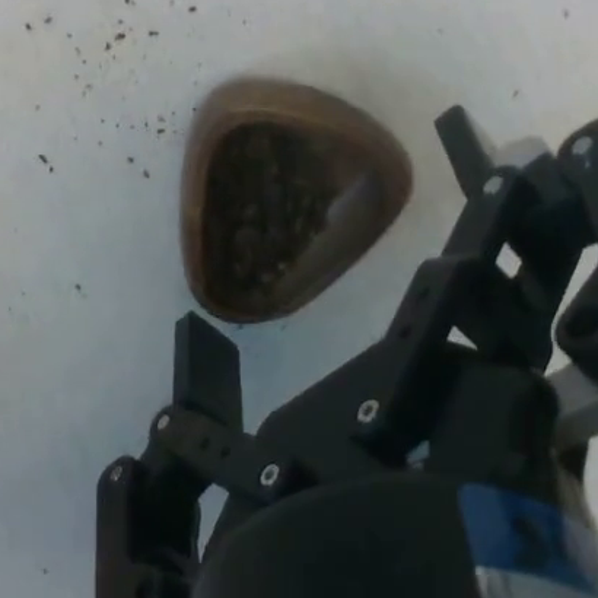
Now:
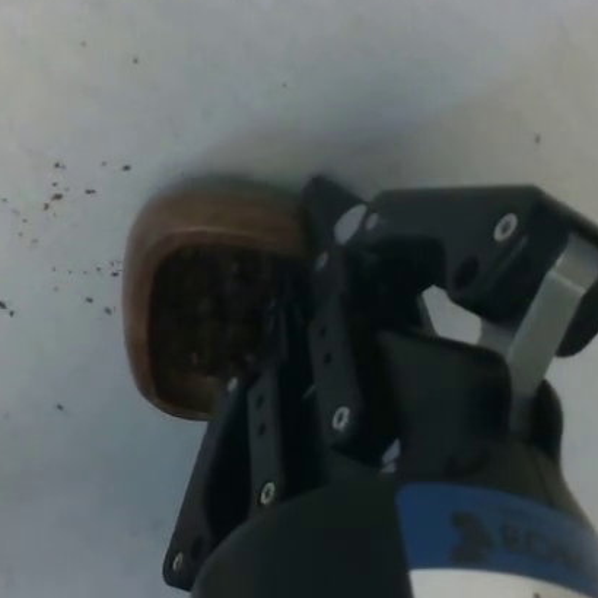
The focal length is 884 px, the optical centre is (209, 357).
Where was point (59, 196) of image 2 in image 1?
[122, 35]
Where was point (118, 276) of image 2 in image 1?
[166, 135]
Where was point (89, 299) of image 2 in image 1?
[131, 159]
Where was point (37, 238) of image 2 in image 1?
[92, 82]
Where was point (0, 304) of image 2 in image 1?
[42, 157]
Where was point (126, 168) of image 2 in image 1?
[192, 9]
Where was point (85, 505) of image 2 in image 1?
[81, 411]
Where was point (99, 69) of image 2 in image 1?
out of view
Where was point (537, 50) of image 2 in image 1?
out of view
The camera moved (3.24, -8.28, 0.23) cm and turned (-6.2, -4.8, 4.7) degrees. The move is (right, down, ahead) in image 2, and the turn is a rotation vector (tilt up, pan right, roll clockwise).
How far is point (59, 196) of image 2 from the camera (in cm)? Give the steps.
Same point in image 1: (122, 35)
Lens distortion: small
With the camera's turn undone = (122, 35) rotated by (6.2, 4.8, -4.7) degrees = (163, -70)
Disparity in y = -70 - 196 = -266 px
Pixels from centre = -70 - 357 = -427 px
Depth = (focal length * move down - pixels from centre * move ahead) / disparity = (884 * (-8.28) - (-427) * 0.23) / (-266) = (-7319.52 - (-98.21)) / (-266) = -7221.31 / (-266) = 27.1 cm
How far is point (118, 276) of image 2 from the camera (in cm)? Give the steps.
Same point in image 1: (166, 135)
Lens distortion: small
With the camera's turn undone = (166, 135) rotated by (6.2, 4.8, -4.7) degrees = (217, 32)
Disparity in y = 32 - 276 = -244 px
Pixels from centre = 32 - 357 = -325 px
Depth = (focal length * move down - pixels from centre * move ahead) / disparity = (884 * (-8.28) - (-325) * 0.23) / (-244) = (-7319.52 - (-74.75)) / (-244) = -7244.77 / (-244) = 29.7 cm
